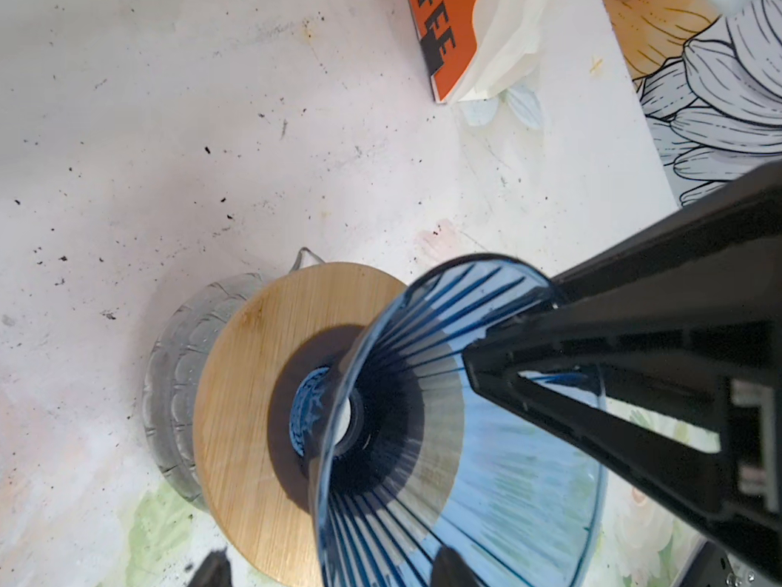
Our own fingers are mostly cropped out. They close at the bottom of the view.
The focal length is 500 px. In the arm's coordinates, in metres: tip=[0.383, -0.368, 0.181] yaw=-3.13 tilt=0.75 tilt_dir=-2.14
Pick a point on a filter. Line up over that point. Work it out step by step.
Filter: pixel (433, 469)
Going straight down, the gripper lands at: (236, 511)
Gap right in the image ≈ 0.063 m
Gap up in the image ≈ 0.008 m
Image right, in the arm's axes = (cos(yaw), sin(yaw)) = (cos(-3.13), sin(-3.13)) = (-1.000, -0.012)
Image up, in the arm's axes = (-sin(yaw), cos(yaw)) = (0.012, -1.000)
Move = gap right * image right + gap up * image up = 0.063 * (-1.000, -0.012) + 0.008 * (0.012, -1.000) = (-0.063, -0.009) m
Goal = tip + move = (0.383, -0.368) + (-0.063, -0.009) = (0.320, -0.377) m
Length of the move = sqrt((-0.063)^2 + (-0.009)^2) = 0.064 m
Lined up to begin with (within 0.02 m)? 0.064 >= 0.02, so no
